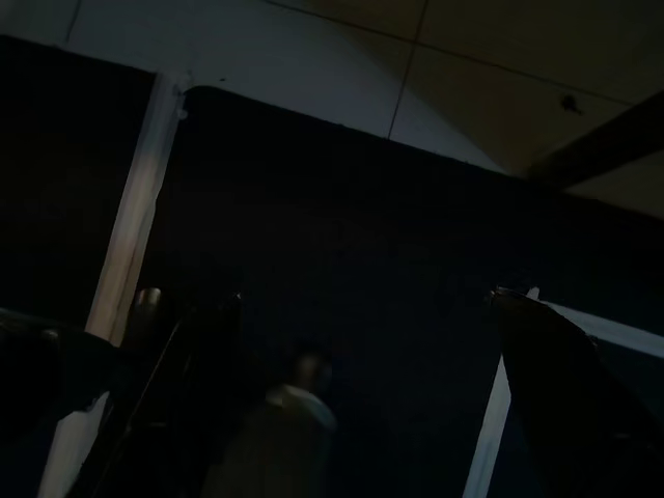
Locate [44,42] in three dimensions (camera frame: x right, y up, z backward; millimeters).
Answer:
(-513, 362, -756)

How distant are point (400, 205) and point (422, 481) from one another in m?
0.433

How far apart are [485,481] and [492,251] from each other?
0.357 m

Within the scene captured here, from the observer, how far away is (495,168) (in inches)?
28.18

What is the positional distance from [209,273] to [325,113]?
0.335 meters

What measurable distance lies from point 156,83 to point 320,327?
0.507 m

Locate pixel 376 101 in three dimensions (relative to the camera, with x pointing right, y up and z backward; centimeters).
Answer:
(7.8, 24.9, -73.4)

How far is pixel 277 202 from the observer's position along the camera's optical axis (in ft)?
2.319

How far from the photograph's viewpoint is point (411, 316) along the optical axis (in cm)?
68.0

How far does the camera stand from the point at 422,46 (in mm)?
755

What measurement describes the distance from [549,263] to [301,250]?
40.9 cm

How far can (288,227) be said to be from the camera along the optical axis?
702 millimetres

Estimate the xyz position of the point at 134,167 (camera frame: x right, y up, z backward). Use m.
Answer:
(-0.335, 0.131, -0.719)

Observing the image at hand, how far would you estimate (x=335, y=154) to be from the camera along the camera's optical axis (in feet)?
2.356

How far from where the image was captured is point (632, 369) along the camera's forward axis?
0.668 metres

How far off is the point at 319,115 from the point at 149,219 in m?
0.336

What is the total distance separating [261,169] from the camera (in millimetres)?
714

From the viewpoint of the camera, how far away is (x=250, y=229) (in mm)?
703
